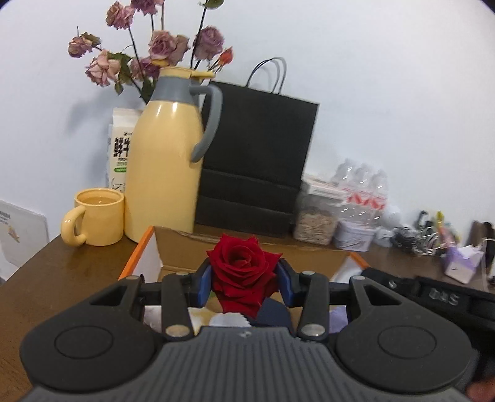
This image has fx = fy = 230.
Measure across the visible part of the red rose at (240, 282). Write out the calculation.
True size ≈ 4.3 cm
Edge pixels: (238, 312), (245, 240)
Apparent size = √((245 − 238)² + (312 − 240)²) = 72 px
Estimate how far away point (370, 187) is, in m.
0.63
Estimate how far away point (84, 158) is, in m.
0.57
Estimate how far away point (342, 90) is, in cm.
56.3
